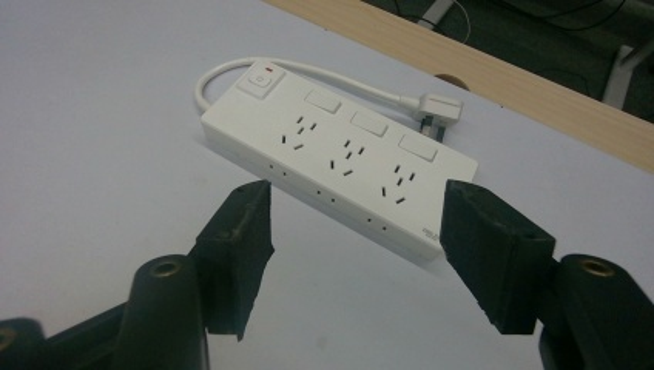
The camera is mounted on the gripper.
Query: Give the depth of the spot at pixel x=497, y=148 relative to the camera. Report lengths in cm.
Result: around 30.3 cm
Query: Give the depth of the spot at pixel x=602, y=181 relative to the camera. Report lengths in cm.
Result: around 29.4 cm
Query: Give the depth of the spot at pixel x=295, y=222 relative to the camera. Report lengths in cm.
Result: around 25.9 cm
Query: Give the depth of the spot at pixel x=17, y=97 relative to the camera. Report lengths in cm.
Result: around 30.0 cm
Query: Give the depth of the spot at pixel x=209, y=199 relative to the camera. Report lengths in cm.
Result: around 26.4 cm
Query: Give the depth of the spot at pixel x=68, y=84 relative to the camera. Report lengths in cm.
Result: around 31.1 cm
